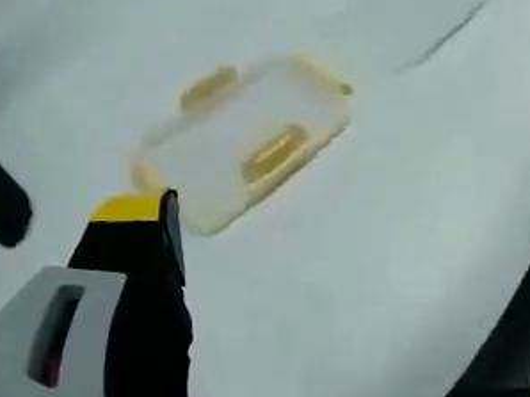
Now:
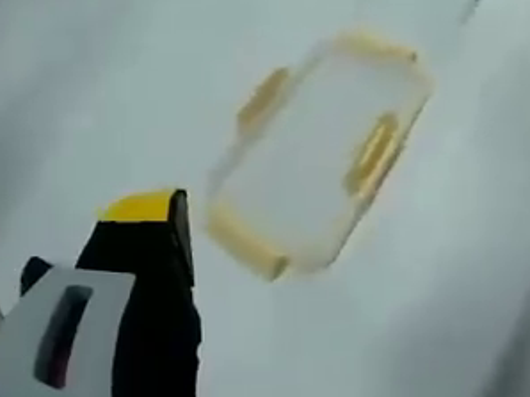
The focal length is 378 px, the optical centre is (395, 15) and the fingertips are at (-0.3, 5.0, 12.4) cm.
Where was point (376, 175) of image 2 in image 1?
[275, 174]
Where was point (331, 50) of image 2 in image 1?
[282, 66]
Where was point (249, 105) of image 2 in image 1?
[194, 89]
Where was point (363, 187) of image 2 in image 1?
[258, 180]
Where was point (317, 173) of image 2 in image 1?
[230, 160]
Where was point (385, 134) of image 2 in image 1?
[291, 141]
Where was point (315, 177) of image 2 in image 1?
[223, 159]
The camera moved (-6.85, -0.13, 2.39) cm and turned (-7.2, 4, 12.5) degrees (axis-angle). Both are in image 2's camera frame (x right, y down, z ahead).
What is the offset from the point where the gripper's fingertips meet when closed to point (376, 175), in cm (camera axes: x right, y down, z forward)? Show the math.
Match in image 1: (275, 174)
Lens distortion: too large to triangulate
Depth by eye ≈ 22.8 cm
Right of the camera ≈ -1.2 cm
Down from the camera ≈ 10.3 cm
From the fingertips = (right, down, depth) - fingertips = (-1.2, 10.3, 22.8) - (-0.3, 5.0, 12.4) = (-0.9, 5.3, 10.4) cm
Between the fingers? no
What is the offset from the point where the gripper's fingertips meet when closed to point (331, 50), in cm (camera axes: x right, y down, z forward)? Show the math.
Match in image 1: (282, 66)
Lens distortion: small
Without the rotation = (282, 66) rotated by (7.2, -4, -12.5) degrees = (263, 45)
Shift in x = 263 - 331 = -68 px
Pixels from centre = 263 - 395 = -132 px
Depth = (focal length · move right - pixels from centre · move ahead) / shift = (378 · (-6.85) - (-132) · 2.39) / (-68) = (-2589.3 - (-315.48)) / (-68) = -2273.82 / (-68) = 33.4 cm
Right of the camera = (x - centre x) · depth / focal length = (331 - 395) · 33.4 / 378 = -5.7 cm
Down from the camera = (y - centre y) · depth / focal length = (50 - 15) · 33.4 / 378 = 3.1 cm
From the fingertips = (right, down, depth) - fingertips = (-5.7, 3.1, 33.4) - (-0.3, 5.0, 12.4) = (-5.4, -1.9, 21.0) cm
Between the fingers? no
